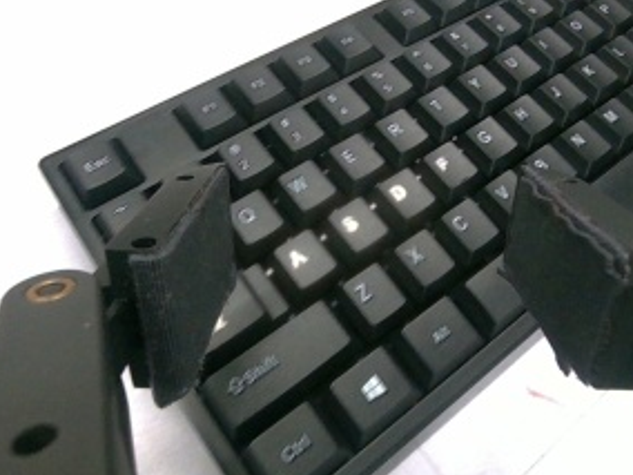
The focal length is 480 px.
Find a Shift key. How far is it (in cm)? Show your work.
Position in the image: (250, 389)
Edges: (217, 417), (340, 325)
Span in the image = √((340 - 217)² + (417 - 325)²) = 154 px
Real span ≈ 3.8 cm
Depth = focal length × real span / span in the image = 480 × 3.8 / 154 = 11.8 cm
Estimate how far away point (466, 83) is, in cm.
17.0
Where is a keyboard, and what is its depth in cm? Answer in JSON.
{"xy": [611, 81], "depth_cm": 17.6}
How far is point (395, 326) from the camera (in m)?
0.13
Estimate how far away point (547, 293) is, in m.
0.09
